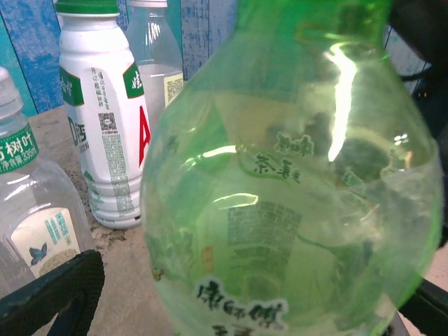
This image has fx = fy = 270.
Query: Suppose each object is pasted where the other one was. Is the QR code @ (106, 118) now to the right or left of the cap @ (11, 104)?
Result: left
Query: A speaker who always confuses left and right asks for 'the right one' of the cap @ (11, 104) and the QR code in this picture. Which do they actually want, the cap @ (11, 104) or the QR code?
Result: the cap
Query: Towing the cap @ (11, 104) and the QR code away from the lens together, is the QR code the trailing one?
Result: no
